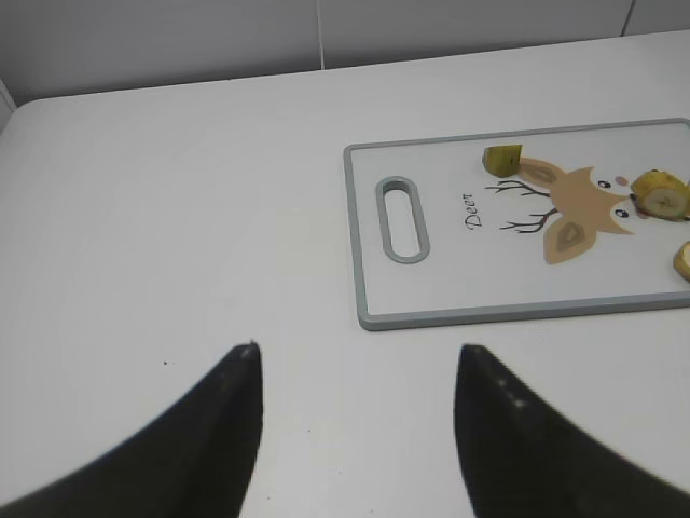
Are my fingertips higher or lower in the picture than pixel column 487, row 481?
Higher
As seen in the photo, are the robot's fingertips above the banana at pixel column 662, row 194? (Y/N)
N
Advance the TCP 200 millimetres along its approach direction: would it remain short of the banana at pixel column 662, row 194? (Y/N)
Y
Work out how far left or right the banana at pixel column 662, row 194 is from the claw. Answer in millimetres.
Right 262 millimetres
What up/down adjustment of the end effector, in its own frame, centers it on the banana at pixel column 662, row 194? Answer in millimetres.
Down 47 millimetres
